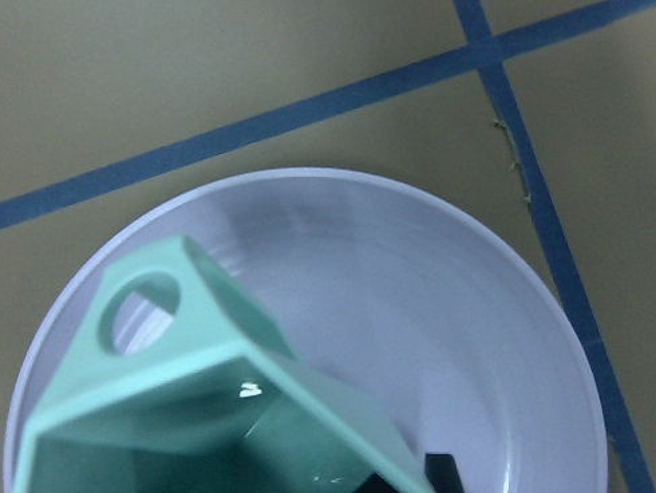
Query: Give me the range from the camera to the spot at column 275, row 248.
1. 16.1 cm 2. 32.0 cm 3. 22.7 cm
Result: 3.
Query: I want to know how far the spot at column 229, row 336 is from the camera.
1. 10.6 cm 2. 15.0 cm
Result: 2.
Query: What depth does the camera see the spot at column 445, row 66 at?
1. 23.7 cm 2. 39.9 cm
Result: 1.
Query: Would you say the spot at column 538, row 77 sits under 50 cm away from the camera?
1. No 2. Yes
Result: 2.
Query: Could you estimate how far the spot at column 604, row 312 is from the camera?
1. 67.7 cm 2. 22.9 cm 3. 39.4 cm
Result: 2.
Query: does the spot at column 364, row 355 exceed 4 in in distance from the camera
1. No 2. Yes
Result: 2.
